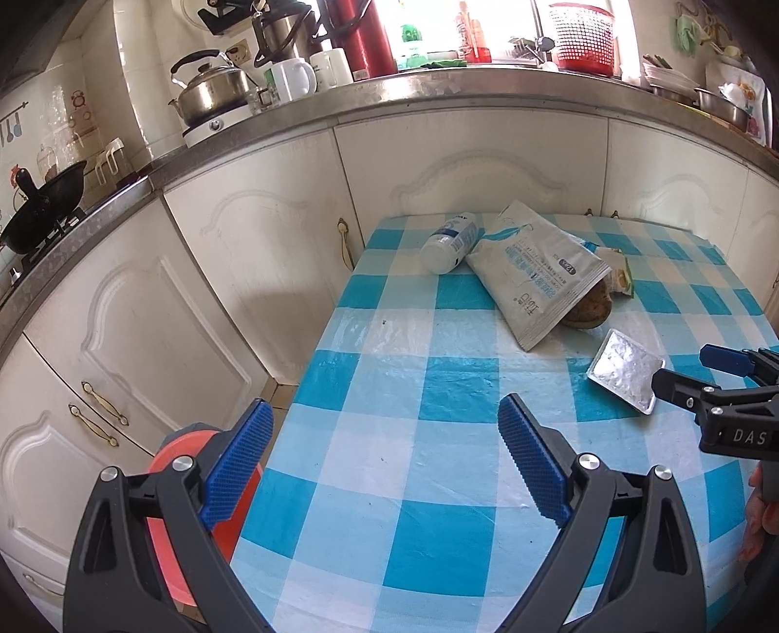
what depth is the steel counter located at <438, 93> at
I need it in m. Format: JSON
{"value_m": 0.288}
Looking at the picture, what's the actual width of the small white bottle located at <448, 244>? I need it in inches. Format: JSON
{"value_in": 1.6}
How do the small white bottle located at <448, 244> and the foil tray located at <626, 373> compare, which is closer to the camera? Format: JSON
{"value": "foil tray"}
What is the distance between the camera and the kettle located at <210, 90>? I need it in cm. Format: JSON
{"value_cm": 48.7}
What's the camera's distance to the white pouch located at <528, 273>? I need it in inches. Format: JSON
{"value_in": 9.2}
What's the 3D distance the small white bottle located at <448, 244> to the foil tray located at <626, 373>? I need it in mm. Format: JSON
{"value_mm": 202}
